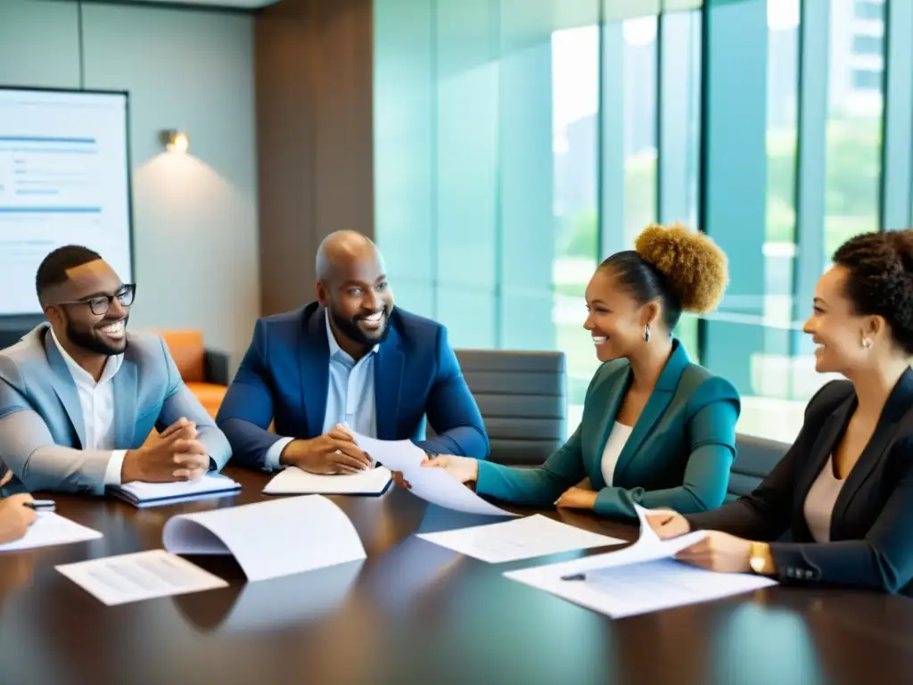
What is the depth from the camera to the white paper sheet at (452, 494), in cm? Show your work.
Edges: (408, 469), (503, 516)
Actual size across the line of sight ≈ 22.6 cm
Size in pixels = sqrt((503 - 408)^2 + (516 - 469)^2) = 106 px
Focal length ≈ 1150 px
Distance from the camera = focal length * actual size / size in pixels = 1150 * 22.6 / 106 = 245.2 cm
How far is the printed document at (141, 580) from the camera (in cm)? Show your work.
Edges: (55, 568), (227, 585)
Actual size across the line of sight ≈ 29.7 cm
Size in pixels = sqrt((227 - 55)^2 + (585 - 568)^2) = 173 px
Distance from the camera = focal length * actual size / size in pixels = 1150 * 29.7 / 173 = 197.4 cm
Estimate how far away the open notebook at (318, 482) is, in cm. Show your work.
Edges: (269, 481), (392, 481)
Actual size across the line of sight ≈ 29.7 cm
Size in pixels = 392 - 269 = 123 px
Distance from the camera = focal length * actual size / size in pixels = 1150 * 29.7 / 123 = 277.7 cm
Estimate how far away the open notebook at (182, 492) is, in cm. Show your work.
Edges: (114, 496), (238, 483)
Actual size across the line of sight ≈ 28.7 cm
Size in pixels = sqrt((238 - 114)^2 + (496 - 483)^2) = 125 px
Distance from the camera = focal length * actual size / size in pixels = 1150 * 28.7 / 125 = 264.0 cm
